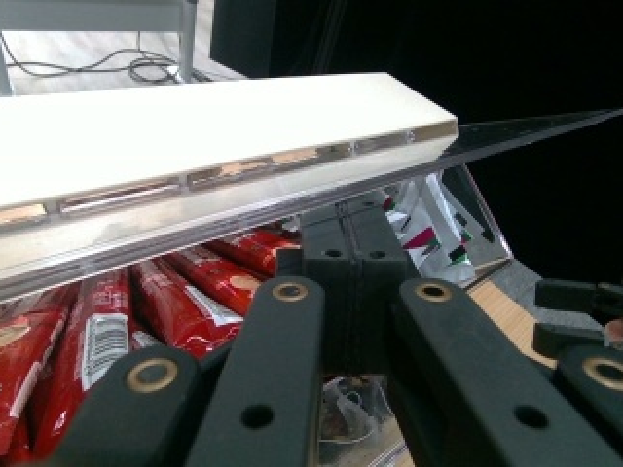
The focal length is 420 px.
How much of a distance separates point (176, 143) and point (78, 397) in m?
0.101

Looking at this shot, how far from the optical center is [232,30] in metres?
2.042

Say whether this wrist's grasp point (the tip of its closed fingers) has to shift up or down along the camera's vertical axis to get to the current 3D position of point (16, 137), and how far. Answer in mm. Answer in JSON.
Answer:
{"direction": "up", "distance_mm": 36}

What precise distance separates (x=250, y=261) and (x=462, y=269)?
0.429ft

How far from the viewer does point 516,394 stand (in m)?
0.053

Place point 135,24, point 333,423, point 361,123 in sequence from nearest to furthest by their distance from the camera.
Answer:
1. point 361,123
2. point 333,423
3. point 135,24

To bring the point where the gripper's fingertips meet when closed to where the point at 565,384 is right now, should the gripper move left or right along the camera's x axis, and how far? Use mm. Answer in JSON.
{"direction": "right", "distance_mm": 25}

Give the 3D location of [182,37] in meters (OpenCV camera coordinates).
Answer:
(-0.584, -0.883, 1.897)

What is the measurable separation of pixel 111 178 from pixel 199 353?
71mm

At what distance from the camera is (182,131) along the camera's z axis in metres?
0.175

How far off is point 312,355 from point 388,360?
0.033 meters

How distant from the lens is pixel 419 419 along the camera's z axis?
0.071 meters

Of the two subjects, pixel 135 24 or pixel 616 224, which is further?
pixel 135 24

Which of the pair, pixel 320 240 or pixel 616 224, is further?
pixel 616 224

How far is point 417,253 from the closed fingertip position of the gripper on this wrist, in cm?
13.3

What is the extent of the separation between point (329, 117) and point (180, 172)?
0.093 metres

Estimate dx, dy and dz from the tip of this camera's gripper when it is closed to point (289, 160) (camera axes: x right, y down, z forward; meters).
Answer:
(-0.020, -0.035, 0.080)

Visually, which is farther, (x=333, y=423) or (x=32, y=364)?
(x=333, y=423)

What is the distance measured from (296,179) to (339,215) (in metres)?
0.059

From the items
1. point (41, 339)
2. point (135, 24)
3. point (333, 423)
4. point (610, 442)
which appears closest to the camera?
point (610, 442)

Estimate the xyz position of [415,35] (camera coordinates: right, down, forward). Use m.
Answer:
(0.367, -0.696, 1.484)

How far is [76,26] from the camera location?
163.1 cm

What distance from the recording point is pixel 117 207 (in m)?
0.144

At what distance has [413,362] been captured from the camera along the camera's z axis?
7.7 cm

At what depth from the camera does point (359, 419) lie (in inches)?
11.31

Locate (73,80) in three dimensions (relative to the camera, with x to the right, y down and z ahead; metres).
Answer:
(-1.047, -0.672, 1.841)

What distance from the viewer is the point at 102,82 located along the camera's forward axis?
1.889 m
